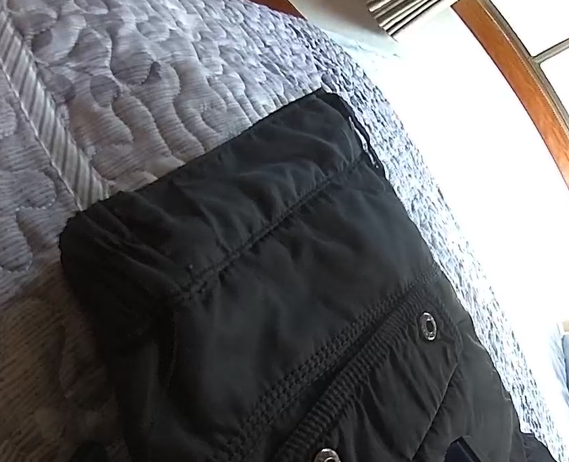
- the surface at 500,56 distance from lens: 171.2 cm.
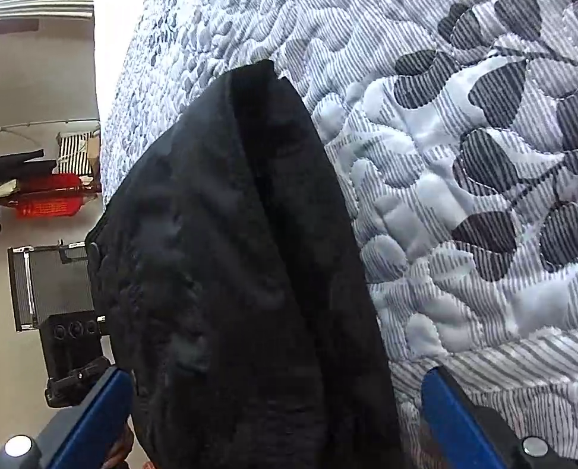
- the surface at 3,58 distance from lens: 163.7 cm.
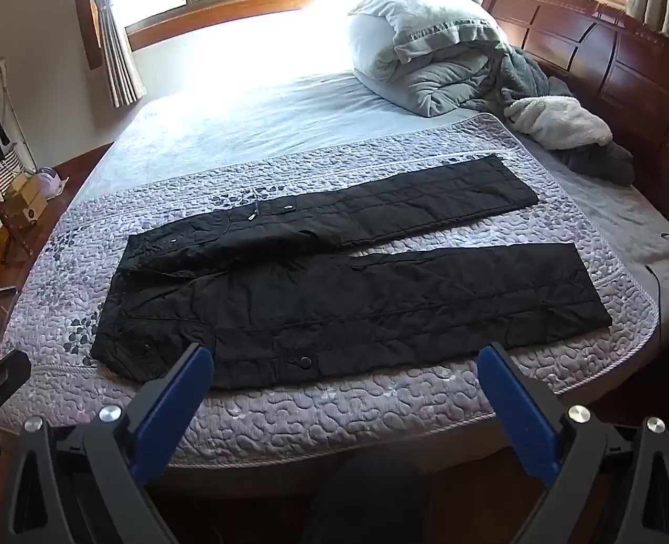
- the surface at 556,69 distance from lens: 93.4 cm.
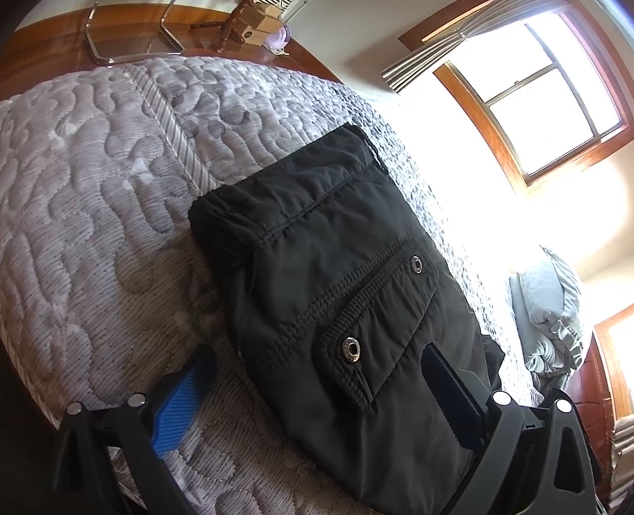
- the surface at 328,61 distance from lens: 175.6 cm.
